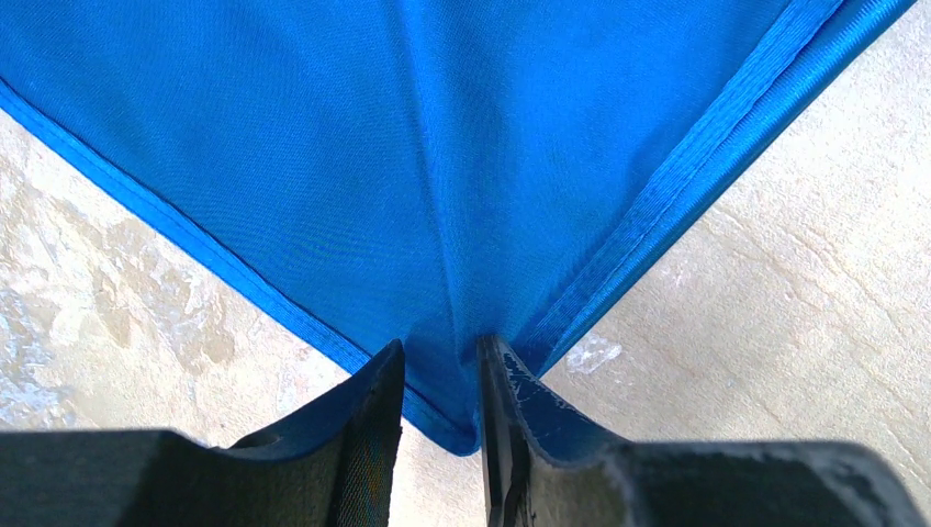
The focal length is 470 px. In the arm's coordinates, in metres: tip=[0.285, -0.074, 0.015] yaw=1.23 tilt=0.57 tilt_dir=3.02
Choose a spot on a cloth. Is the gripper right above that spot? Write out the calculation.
Cloth: at (432, 167)
Spot straight below the gripper: (449, 344)
Gap right in the picture ≈ -0.005 m
Gap up in the picture ≈ 0.056 m
Picture right, in the arm's axes = (cos(yaw), sin(yaw)) = (cos(1.23), sin(1.23)) = (0.334, 0.942)
Picture up, in the arm's axes = (-sin(yaw), cos(yaw)) = (-0.942, 0.334)
Move = gap right · picture right + gap up · picture up = -0.005 · (0.334, 0.942) + 0.056 · (-0.942, 0.334) = (-0.054, 0.014) m
Target = tip + move = (0.285, -0.074) + (-0.054, 0.014) = (0.231, -0.060) m
Distance to move = √((-0.054)² + 0.014²) = 0.056 m
Lined up (within 0.02 m)? 0.056 ≥ 0.02, so no
